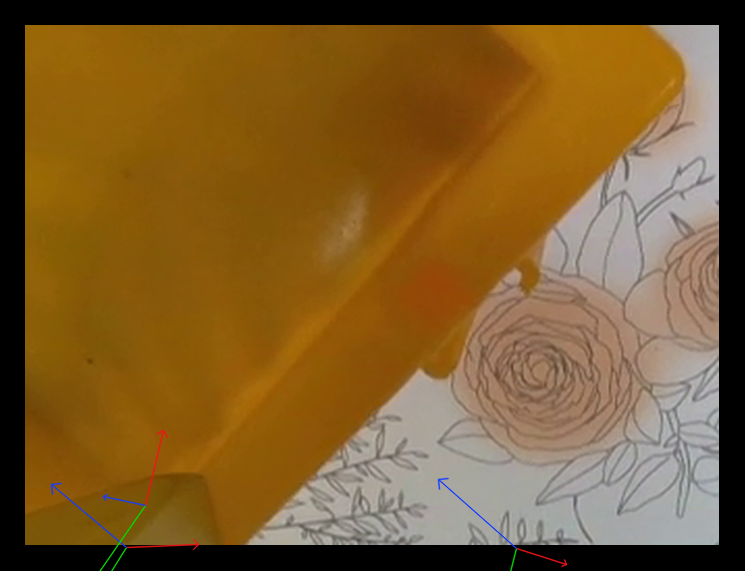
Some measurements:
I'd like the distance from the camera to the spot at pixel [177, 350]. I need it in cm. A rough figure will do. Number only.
18
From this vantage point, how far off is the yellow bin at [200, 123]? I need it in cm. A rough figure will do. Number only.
16
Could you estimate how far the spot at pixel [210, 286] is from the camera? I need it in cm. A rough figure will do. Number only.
18
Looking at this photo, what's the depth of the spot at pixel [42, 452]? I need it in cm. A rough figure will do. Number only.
19
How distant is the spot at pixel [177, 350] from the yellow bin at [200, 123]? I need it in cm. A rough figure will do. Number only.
5
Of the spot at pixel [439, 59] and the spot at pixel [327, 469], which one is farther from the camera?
spot at pixel [327, 469]
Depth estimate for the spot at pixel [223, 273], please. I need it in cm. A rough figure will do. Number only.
18
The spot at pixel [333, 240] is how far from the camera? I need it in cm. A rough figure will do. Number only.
17
